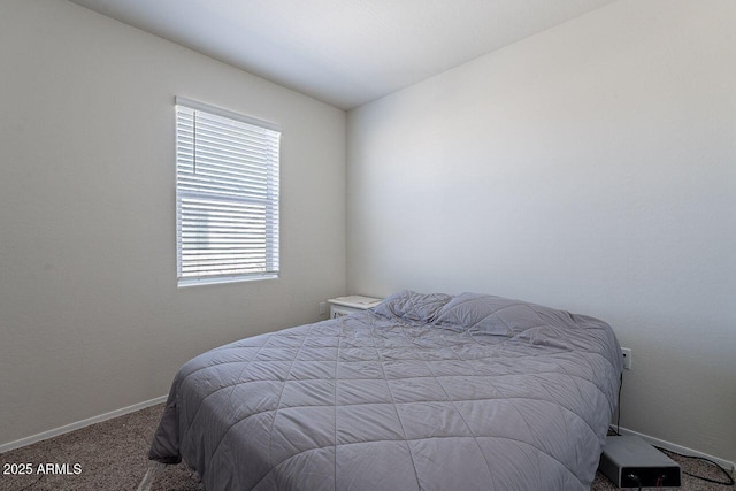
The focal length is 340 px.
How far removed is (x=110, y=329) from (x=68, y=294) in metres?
0.32

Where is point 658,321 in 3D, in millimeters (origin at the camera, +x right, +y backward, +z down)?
(1639, -1900, 428)

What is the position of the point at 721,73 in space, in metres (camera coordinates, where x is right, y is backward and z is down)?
(1.81, -1.72, -0.88)

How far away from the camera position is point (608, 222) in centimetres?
206

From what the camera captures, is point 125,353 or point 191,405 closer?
point 191,405

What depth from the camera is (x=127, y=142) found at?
2234 millimetres

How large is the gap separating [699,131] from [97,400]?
12.6ft

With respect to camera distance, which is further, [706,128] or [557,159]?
[557,159]

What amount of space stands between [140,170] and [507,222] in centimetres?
262

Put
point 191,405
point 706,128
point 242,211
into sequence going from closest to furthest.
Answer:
point 191,405 → point 706,128 → point 242,211

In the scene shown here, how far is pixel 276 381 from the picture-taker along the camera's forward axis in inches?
51.9

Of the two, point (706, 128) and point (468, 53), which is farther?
point (468, 53)

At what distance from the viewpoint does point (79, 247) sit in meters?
2.06

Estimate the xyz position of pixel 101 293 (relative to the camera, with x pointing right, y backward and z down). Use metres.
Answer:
(-1.70, -2.15, 0.31)

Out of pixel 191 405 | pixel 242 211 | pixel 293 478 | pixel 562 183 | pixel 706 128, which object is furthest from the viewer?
pixel 242 211

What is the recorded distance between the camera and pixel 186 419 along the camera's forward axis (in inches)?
54.9

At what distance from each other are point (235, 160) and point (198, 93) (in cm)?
54

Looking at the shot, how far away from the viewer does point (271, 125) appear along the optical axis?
9.87 ft

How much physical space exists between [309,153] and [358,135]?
0.59 meters

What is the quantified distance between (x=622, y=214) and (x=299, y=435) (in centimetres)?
214

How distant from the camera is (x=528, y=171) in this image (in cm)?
240

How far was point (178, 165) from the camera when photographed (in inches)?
97.7

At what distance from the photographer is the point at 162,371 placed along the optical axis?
2422mm
